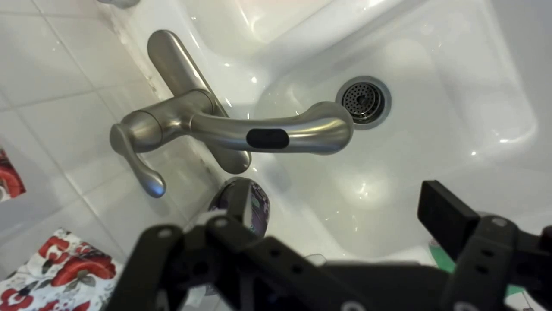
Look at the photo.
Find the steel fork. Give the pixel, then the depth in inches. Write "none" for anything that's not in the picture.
none
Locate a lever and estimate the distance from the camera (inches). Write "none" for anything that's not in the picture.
(x=140, y=166), 11.9 inches
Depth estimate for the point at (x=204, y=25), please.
20.5 inches
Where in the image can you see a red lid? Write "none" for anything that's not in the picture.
none
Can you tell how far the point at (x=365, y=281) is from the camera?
3.5 inches
